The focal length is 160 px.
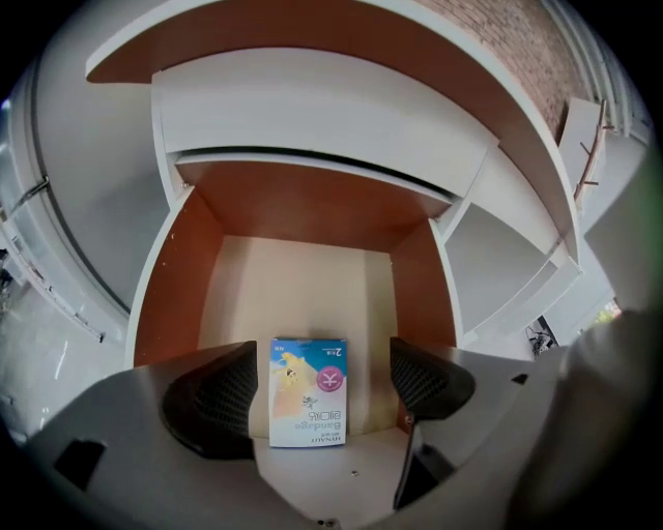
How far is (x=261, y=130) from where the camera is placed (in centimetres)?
8.9

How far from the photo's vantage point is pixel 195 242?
0.148 m

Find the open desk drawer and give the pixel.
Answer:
[173,278]

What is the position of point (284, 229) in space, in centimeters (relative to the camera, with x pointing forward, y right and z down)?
(21.1, -6.3, -5.1)

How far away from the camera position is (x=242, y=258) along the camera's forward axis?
0.213m

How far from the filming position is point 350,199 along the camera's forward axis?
157 mm

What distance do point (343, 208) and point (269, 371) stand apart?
20.5cm

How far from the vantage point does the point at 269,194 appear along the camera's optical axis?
152 millimetres

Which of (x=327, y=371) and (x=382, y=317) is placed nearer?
(x=327, y=371)

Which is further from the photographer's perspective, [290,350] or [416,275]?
[416,275]

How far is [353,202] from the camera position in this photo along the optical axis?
0.161 metres

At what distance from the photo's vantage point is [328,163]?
12.3 cm

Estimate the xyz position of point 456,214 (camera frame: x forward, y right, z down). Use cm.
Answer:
(14.6, 14.5, -5.8)

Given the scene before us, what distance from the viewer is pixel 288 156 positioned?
11.8cm

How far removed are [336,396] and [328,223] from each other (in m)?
0.212

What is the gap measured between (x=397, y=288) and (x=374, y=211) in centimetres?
12.2

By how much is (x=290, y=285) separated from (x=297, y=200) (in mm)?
111

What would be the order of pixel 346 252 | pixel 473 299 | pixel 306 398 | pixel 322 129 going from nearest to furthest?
pixel 322 129 → pixel 306 398 → pixel 346 252 → pixel 473 299
